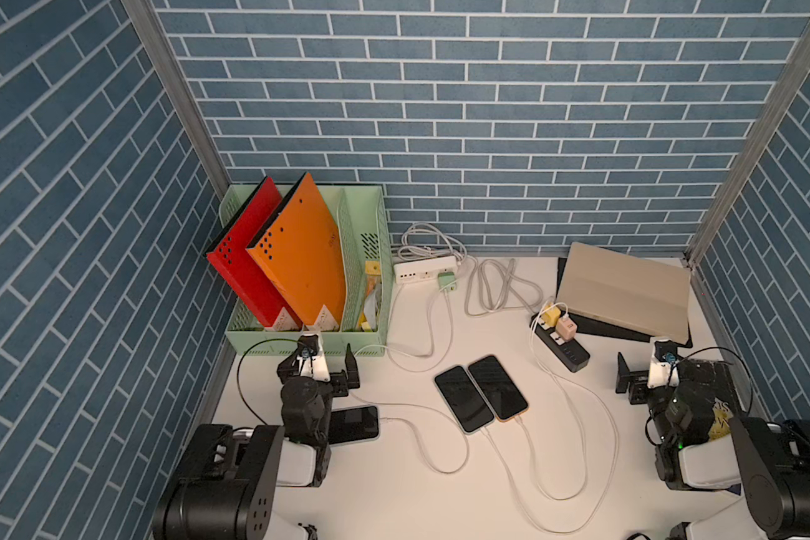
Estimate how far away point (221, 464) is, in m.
0.519
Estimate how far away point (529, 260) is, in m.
1.239
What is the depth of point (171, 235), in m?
0.906
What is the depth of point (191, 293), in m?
0.974
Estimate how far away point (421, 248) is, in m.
1.207
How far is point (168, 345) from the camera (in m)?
0.900
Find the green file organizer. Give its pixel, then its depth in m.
(234, 199), 1.002 m
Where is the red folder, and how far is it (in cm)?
(231, 254), 84.0 cm
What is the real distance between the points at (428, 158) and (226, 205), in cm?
44.6
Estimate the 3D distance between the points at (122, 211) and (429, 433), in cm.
67.5
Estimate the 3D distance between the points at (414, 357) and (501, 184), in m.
0.459
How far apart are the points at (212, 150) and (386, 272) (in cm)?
46.2
